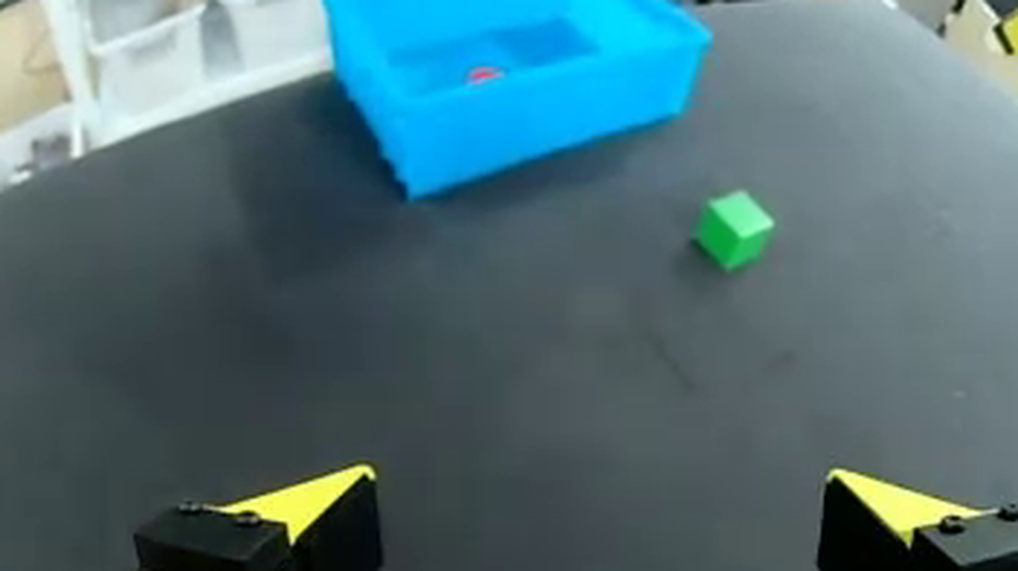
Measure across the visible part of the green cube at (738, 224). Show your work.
True span ≈ 4.5 cm
Edge pixels: (706, 257), (760, 203)
Apparent span = √((760 - 706)² + (257 - 203)²) = 76 px
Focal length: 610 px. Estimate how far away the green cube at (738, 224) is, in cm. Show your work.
Distance = focal length · true span / apparent span = 610 · 4.5 / 76 = 36.1 cm
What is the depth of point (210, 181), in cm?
33.1
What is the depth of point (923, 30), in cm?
73.3
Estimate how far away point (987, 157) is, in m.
0.531
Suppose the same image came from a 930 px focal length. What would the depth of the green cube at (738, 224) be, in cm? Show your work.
Distance = focal length · true span / apparent span = 930 · 4.5 / 76 = 55.1 cm
